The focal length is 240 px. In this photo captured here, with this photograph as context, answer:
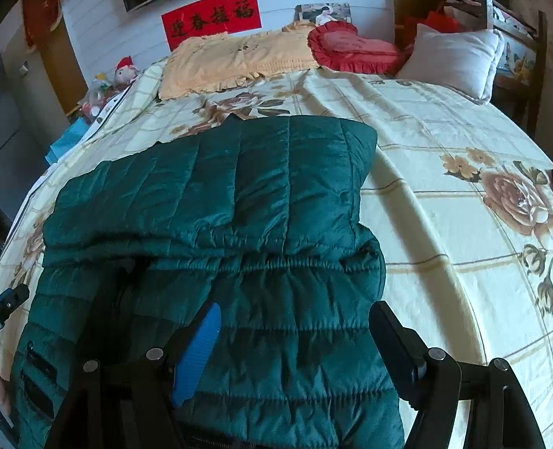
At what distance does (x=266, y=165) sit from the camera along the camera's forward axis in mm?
198

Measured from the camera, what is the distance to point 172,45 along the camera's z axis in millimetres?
912

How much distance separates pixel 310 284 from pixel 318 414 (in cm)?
8.7

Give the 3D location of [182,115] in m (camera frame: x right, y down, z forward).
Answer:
(-0.233, -0.269, 0.521)

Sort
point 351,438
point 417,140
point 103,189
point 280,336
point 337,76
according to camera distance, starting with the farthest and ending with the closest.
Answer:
1. point 337,76
2. point 417,140
3. point 103,189
4. point 280,336
5. point 351,438

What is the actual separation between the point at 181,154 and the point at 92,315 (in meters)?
0.18

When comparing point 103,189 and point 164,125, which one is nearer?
point 103,189

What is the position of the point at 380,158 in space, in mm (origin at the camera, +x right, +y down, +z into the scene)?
(121, -79, 259)

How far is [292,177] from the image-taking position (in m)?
0.18

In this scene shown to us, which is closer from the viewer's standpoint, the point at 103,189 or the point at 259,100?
the point at 103,189

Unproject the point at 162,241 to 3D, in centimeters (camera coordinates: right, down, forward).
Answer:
(-9.6, 1.3, 18.8)

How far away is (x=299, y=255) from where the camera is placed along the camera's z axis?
16.7cm

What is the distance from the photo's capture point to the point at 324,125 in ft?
0.74

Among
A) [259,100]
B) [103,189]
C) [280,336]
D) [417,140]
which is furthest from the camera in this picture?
[259,100]

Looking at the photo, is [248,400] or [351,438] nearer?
[351,438]

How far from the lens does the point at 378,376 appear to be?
11.1cm

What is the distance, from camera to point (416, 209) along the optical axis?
0.672 feet

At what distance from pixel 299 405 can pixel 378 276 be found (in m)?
0.10

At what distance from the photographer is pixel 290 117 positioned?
24.3 centimetres

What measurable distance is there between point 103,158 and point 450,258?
0.70 m

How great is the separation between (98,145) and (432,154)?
85.5cm

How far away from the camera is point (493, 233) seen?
0.592ft

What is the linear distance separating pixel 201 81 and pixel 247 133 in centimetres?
77.9
